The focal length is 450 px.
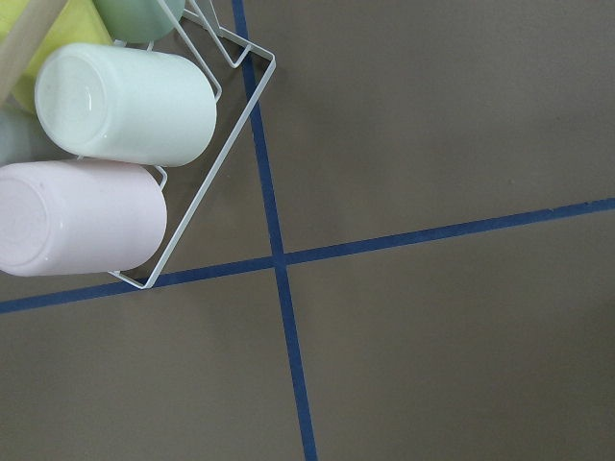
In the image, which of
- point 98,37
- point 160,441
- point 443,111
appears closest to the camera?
point 98,37

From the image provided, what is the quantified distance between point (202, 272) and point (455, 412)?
237mm

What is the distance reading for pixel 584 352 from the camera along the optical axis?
0.364 metres

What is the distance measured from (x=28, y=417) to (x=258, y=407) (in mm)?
190

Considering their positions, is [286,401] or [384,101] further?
[384,101]

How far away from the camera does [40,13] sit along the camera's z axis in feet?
0.720

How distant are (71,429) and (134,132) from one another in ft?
0.873

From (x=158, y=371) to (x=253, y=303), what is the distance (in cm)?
9.5

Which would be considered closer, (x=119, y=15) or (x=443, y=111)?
(x=119, y=15)

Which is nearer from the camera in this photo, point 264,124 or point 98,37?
point 98,37

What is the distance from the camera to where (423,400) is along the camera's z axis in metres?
0.362

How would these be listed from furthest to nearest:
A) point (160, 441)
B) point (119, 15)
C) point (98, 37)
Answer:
point (160, 441) > point (119, 15) > point (98, 37)

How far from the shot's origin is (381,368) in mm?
365

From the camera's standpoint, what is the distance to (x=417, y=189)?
380mm

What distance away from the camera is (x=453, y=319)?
36.8 cm

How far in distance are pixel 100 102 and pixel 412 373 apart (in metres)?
0.296

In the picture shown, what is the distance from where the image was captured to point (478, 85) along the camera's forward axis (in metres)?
0.389

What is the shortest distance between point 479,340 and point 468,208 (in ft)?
0.358

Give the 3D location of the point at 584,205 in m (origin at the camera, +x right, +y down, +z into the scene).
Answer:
(0.234, -0.024, 0.377)

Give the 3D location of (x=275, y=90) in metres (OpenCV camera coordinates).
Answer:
(-0.029, -0.125, 0.391)

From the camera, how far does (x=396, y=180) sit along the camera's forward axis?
381 millimetres

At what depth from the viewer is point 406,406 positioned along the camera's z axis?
361 mm

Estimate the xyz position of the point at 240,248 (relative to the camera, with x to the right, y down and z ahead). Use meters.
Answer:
(-0.057, 0.013, 0.377)
